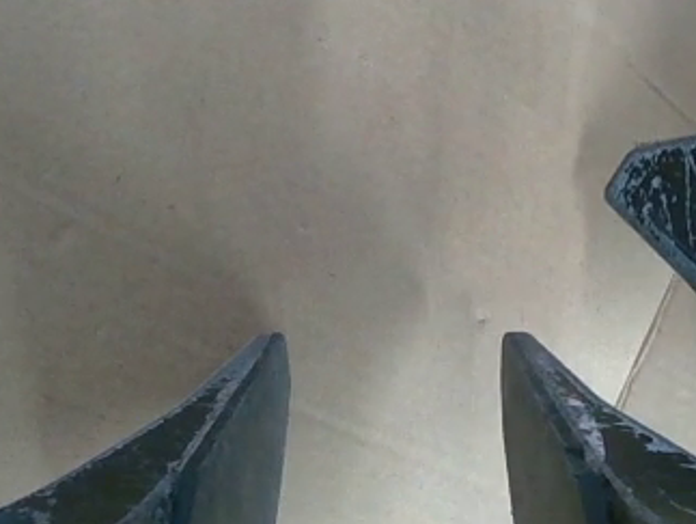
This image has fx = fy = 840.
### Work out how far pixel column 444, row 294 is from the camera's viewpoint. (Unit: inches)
About 6.6 inches

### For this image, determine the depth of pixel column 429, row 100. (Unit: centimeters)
About 15.8 centimeters

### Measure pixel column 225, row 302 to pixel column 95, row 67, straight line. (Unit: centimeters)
About 4.3 centimeters

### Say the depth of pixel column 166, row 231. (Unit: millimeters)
About 139 millimeters

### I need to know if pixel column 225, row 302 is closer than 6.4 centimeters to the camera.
No

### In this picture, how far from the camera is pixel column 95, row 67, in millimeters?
About 130 millimeters

